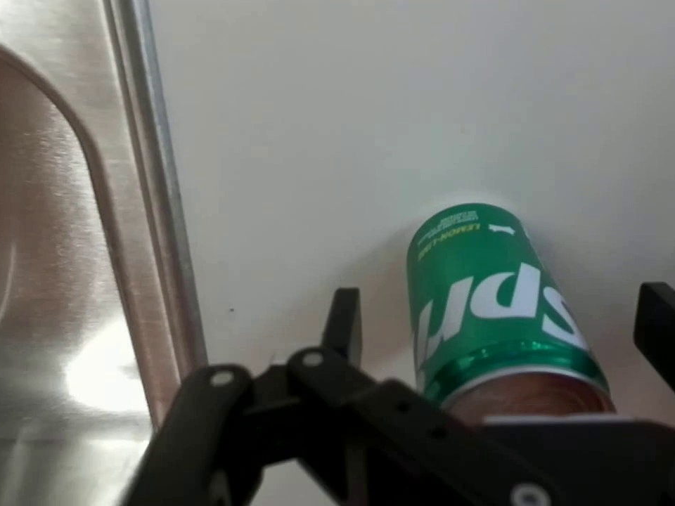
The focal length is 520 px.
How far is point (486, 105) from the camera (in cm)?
20.0
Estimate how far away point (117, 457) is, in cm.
35.1
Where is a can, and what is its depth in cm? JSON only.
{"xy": [496, 329], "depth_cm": 14.7}
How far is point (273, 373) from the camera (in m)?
0.119
